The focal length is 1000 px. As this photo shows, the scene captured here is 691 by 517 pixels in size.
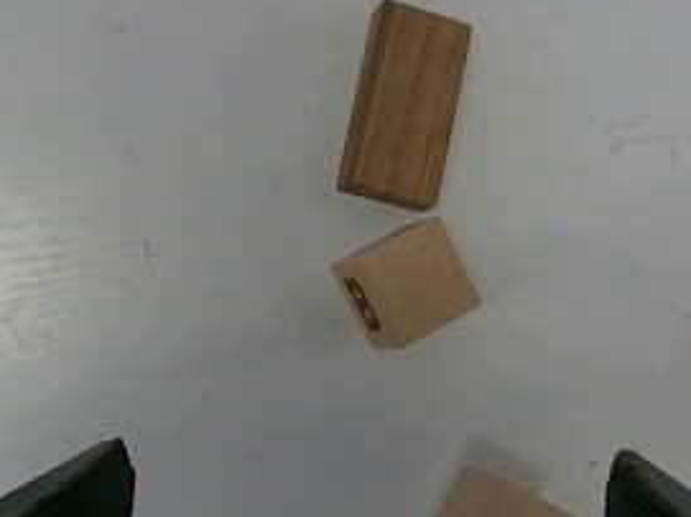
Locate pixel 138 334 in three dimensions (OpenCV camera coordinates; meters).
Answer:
(-0.061, 0.023, 0.300)

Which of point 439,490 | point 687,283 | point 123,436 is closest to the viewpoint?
point 123,436

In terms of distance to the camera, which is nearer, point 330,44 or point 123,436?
point 123,436

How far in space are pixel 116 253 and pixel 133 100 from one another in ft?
0.150

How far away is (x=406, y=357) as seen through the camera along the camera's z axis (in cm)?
32.0

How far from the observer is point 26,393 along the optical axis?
0.290m

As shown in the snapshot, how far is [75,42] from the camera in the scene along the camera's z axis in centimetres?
30.2

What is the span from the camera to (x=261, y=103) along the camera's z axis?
314mm

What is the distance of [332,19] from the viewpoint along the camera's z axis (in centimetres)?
32.2

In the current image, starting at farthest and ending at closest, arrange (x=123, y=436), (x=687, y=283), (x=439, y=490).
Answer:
(x=687, y=283)
(x=439, y=490)
(x=123, y=436)

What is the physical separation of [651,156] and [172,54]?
0.543ft

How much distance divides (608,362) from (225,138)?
0.148 meters

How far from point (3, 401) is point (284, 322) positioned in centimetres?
8.5

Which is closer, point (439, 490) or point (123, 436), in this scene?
point (123, 436)

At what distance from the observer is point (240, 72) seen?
0.313 meters

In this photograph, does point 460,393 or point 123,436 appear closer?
point 123,436

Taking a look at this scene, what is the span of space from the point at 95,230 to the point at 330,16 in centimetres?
9.9

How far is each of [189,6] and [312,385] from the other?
12.1 centimetres

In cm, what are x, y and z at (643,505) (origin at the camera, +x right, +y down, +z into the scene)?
(3.7, 3.1, 12.0)

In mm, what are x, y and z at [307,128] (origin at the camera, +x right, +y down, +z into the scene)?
(-11, -40, 317)

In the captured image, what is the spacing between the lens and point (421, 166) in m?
0.311

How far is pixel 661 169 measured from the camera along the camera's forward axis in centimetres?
34.9

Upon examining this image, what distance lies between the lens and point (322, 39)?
1.052 ft
